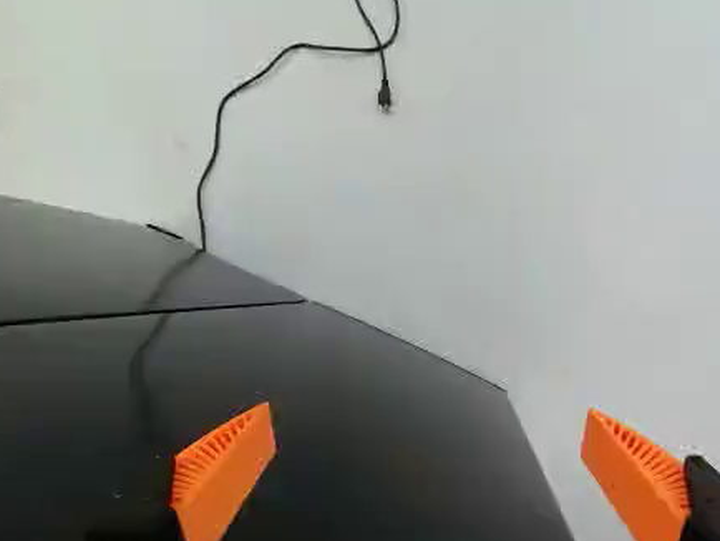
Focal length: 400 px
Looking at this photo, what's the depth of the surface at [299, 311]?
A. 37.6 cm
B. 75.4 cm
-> B. 75.4 cm
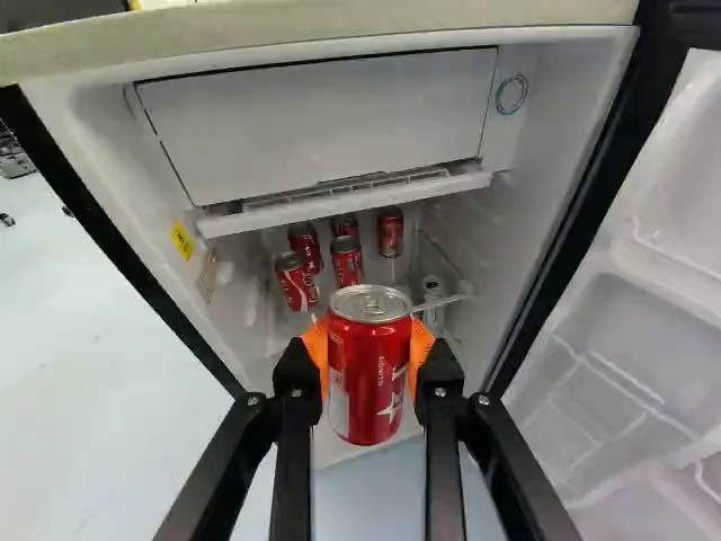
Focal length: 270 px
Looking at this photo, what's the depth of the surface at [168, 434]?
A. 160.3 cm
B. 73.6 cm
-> B. 73.6 cm
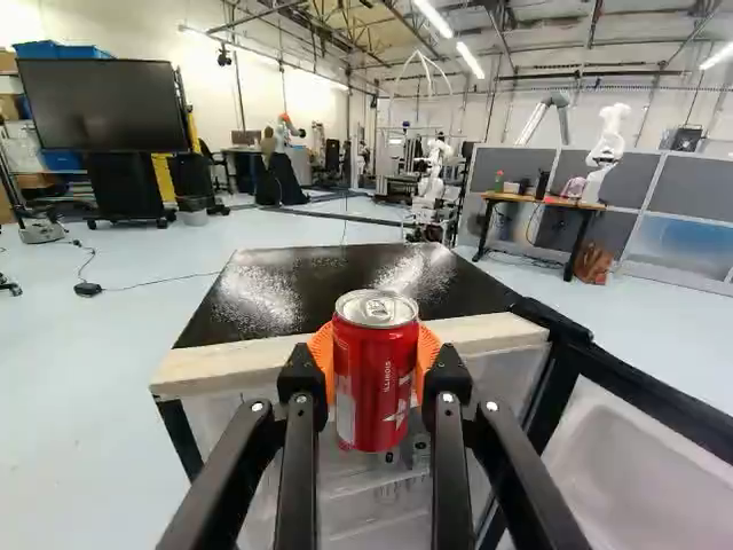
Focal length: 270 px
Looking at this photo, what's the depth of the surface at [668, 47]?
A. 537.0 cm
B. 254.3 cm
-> A. 537.0 cm
